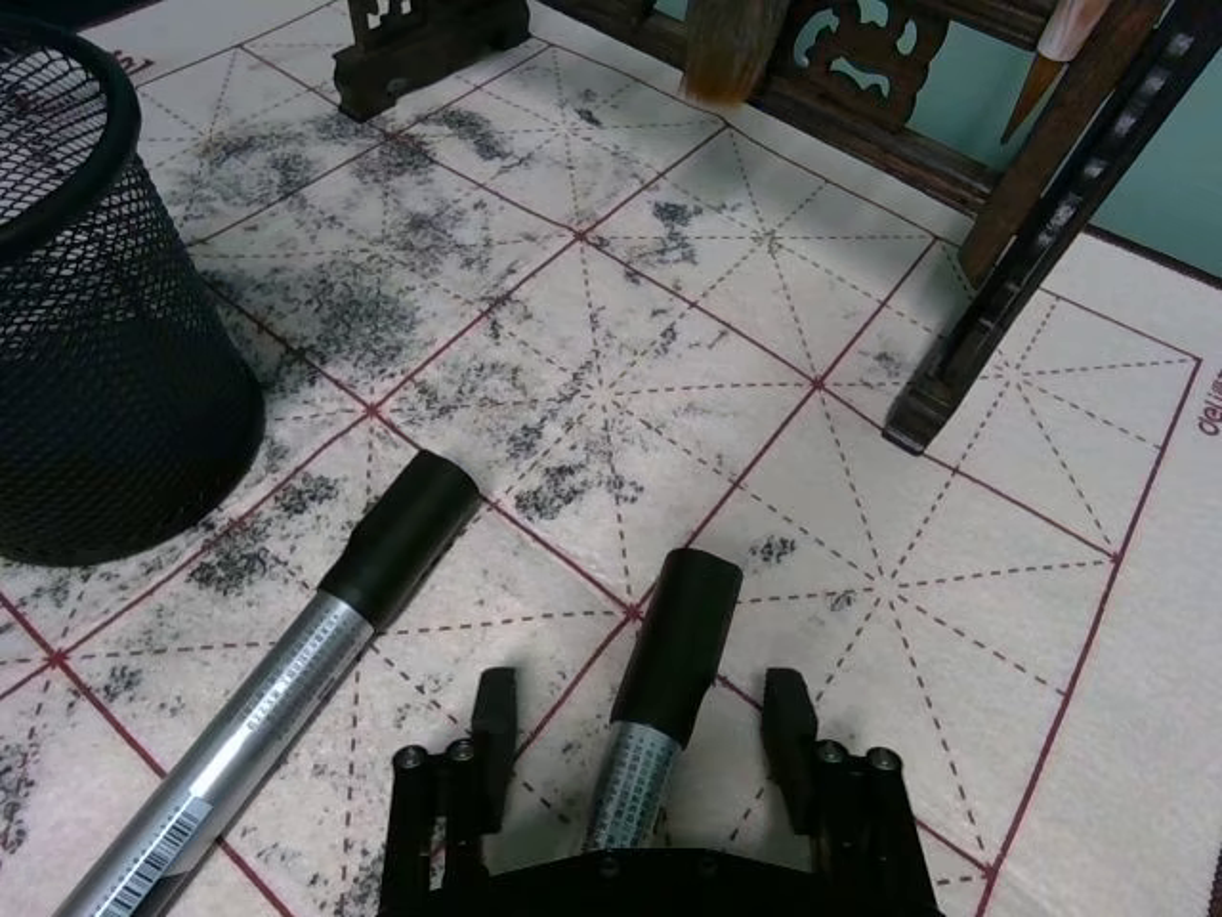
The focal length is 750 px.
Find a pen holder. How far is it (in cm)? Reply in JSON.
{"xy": [98, 308], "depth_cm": 15.0}
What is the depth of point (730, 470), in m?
0.22
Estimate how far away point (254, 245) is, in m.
0.26
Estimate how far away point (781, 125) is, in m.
0.32
